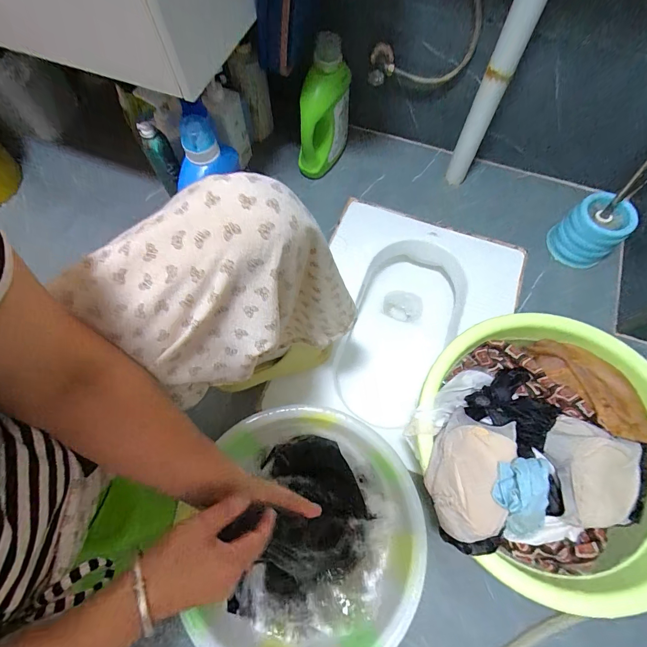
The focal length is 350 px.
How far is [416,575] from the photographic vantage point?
481 millimetres

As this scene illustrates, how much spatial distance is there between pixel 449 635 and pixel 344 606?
181mm

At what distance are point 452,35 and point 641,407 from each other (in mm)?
901

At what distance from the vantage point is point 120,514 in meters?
0.476

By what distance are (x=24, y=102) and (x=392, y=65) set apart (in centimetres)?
93.0

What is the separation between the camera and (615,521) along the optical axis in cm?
48.3

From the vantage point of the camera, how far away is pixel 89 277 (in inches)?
11.14

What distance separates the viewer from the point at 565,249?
780 millimetres

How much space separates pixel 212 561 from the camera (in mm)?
292

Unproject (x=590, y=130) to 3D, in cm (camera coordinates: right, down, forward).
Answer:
(60.0, -43.4, 78.6)

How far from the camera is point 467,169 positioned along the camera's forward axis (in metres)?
0.865

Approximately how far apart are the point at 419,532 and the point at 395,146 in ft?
2.792

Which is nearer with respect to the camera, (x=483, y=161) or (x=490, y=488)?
(x=490, y=488)

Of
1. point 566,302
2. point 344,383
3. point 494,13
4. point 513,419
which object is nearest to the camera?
point 513,419

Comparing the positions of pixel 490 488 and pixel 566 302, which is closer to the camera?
pixel 490 488

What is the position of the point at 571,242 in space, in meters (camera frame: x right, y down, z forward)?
(0.544, -0.177, 0.766)

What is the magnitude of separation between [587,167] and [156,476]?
3.574ft

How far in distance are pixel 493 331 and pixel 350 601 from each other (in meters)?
0.466

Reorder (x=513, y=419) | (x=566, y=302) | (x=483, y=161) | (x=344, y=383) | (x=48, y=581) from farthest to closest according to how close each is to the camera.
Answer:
(x=344, y=383), (x=483, y=161), (x=566, y=302), (x=513, y=419), (x=48, y=581)

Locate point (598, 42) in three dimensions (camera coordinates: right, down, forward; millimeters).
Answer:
(499, -510, 634)

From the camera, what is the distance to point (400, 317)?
0.954 metres

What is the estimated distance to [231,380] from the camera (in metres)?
0.369

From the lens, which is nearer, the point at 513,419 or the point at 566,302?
the point at 513,419
